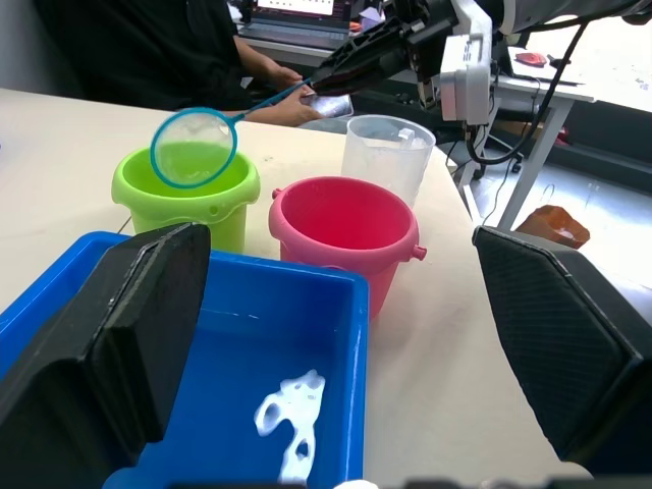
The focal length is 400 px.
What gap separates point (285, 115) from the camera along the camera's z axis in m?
0.799

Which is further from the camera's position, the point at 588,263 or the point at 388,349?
the point at 388,349

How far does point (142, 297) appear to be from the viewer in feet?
0.201

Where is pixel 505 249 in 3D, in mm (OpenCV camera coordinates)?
(38, 1, 84)

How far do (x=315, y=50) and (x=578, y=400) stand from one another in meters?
1.097

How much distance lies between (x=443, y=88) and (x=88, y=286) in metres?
0.238

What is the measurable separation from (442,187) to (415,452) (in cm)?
28.3

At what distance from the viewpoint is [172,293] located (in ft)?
0.237

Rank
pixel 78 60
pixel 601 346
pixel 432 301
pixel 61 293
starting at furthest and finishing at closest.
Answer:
pixel 78 60 > pixel 432 301 > pixel 61 293 > pixel 601 346

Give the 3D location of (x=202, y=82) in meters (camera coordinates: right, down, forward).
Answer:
(-0.271, -0.360, 0.879)

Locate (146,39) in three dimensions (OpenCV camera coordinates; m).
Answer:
(-0.372, -0.428, 0.824)

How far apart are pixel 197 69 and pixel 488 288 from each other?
92.4 cm

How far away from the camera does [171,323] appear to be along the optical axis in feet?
0.236

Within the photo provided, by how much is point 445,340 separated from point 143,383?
0.282 metres

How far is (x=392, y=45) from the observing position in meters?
0.280

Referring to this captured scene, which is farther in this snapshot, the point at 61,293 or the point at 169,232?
the point at 61,293

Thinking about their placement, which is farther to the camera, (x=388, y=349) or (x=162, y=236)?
(x=388, y=349)

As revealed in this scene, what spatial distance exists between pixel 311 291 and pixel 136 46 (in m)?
0.820

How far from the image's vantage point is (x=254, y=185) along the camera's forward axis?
0.981 ft

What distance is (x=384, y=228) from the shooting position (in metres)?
0.323

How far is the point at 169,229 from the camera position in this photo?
8.1cm

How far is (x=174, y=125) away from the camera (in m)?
0.292

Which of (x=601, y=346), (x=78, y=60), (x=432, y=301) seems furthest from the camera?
(x=78, y=60)
